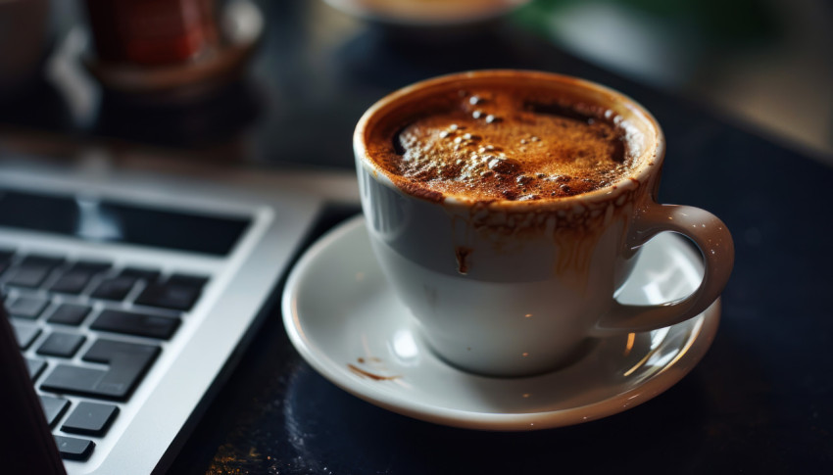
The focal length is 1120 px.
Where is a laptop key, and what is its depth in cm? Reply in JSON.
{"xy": [105, 379], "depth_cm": 33.9}
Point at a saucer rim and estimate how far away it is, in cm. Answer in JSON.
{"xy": [481, 417], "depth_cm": 30.7}
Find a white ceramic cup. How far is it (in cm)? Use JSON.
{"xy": [529, 247], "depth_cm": 31.3}
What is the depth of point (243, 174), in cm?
45.6
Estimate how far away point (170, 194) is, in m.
0.45
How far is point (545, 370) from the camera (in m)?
0.35
